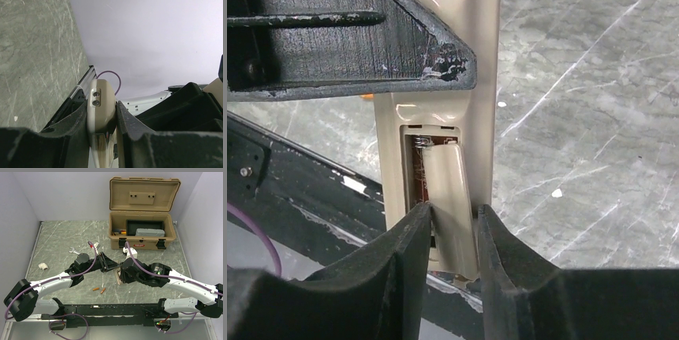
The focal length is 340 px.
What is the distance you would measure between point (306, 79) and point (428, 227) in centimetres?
7.1

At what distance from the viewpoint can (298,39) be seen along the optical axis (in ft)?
0.37

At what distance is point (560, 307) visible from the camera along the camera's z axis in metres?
0.03

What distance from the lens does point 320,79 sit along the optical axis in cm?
11.8

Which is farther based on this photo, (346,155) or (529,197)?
(346,155)

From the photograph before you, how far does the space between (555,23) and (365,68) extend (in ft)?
0.88

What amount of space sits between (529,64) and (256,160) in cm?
34.0

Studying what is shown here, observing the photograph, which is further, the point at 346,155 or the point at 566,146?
the point at 346,155

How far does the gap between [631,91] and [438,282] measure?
0.28m

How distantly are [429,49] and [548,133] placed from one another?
0.824 feet

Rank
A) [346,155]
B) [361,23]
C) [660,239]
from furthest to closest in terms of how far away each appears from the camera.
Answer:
[346,155], [660,239], [361,23]

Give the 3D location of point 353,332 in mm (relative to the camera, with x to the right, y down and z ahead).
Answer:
(-16, 26, 57)

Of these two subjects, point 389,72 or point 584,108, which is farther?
point 584,108

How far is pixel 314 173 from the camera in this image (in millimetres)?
415

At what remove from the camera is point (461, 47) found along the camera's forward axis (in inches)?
4.31

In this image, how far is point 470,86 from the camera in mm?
115

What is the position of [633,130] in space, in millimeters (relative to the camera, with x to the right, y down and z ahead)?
(173, -37, 319)

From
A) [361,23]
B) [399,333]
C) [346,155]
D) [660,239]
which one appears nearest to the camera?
[399,333]

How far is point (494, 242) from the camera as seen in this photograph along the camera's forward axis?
9.6cm

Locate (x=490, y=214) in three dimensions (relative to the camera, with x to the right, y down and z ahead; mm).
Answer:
(14, 16, 123)

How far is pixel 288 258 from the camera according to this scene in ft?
1.44

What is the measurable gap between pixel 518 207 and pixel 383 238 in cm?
27.2

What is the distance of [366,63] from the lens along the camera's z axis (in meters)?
0.11
